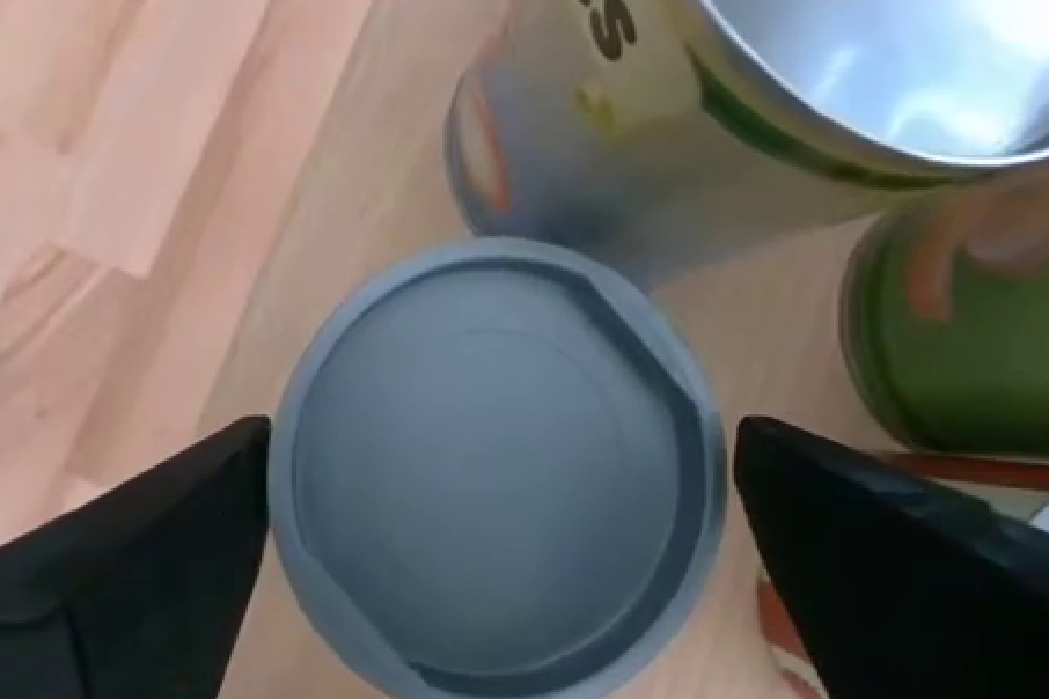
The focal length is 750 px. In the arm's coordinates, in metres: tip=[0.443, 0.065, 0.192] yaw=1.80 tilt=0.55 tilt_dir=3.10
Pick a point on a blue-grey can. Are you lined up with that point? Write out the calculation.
Blue-grey can: at (499, 475)
Where the gripper would land: (515, 444)
Error right in the image ≈ -0.002 m
Error up in the image ≈ -0.005 m
Image right, in the arm's axes = (cos(yaw), sin(yaw)) = (cos(1.80), sin(1.80)) = (-0.227, 0.974)
Image up, in the arm's axes = (-sin(yaw), cos(yaw)) = (-0.974, -0.227)
Move = error right · image right + error up · image up = -0.002 · (-0.227, 0.974) + (-0.005) · (-0.974, -0.227) = (0.005, -0.001) m
Target = tip + move = (0.443, 0.065) + (0.005, -0.001) = (0.448, 0.064) m
Length of the move = √(0.005² + (-0.001)²) = 0.005 m
Lined up (within 0.02 m)? 0.005 < 0.02, so yes
